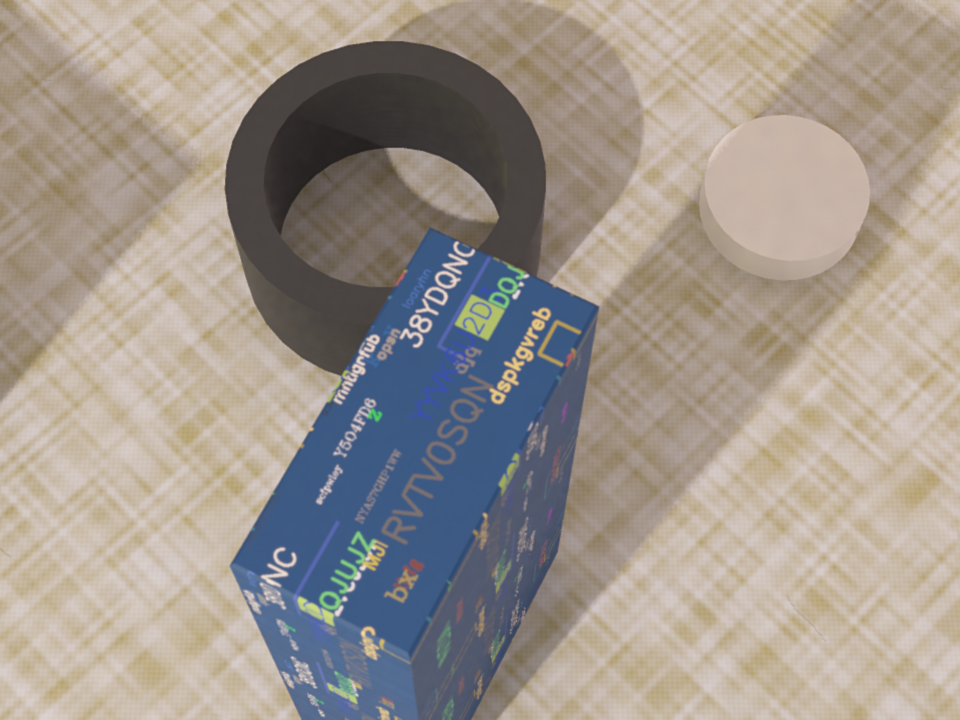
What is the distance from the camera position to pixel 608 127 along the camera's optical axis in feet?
1.95

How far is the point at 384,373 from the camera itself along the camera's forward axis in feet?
1.17

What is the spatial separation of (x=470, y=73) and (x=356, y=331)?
9.4 cm

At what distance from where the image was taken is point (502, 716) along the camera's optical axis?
0.52 meters

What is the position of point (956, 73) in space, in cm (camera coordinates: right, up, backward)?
(16.9, 10.1, -60.4)

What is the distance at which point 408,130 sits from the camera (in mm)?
579

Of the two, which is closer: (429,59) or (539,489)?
(539,489)

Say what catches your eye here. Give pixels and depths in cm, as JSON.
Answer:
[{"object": "cap", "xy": [783, 197], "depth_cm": 56.7}]

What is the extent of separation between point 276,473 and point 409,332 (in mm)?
196

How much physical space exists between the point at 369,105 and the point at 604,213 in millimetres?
88

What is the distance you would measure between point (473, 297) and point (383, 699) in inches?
3.81

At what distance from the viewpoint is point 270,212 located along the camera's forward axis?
0.55 meters

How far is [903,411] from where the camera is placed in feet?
1.82

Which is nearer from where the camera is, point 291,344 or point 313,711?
point 313,711

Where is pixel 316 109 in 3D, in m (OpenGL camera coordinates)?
(-0.053, 0.081, -0.552)

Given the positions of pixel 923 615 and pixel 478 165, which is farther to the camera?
pixel 478 165

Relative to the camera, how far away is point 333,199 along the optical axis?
1.913 ft

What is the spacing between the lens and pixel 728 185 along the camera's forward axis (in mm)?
569
